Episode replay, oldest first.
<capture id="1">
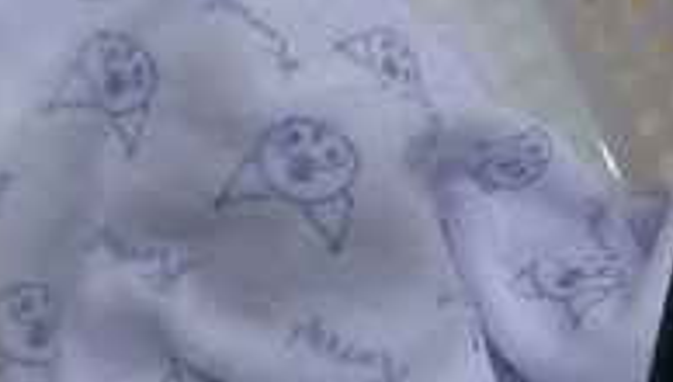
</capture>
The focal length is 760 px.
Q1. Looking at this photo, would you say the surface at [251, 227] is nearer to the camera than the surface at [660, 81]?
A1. Yes.

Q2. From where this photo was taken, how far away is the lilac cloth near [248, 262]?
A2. 158 mm.

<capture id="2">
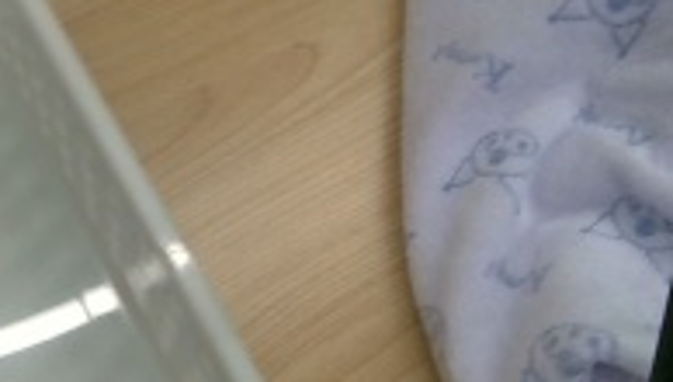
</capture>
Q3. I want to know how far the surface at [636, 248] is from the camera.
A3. 228 mm.

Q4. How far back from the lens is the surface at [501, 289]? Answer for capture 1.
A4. 197 mm.

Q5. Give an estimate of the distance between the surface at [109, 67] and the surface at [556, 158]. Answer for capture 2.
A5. 146 mm.

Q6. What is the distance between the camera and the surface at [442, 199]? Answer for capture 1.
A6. 203 mm.

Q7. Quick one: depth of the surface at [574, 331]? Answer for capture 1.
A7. 187 mm.

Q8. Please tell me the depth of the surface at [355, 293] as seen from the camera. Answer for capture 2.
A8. 247 mm.

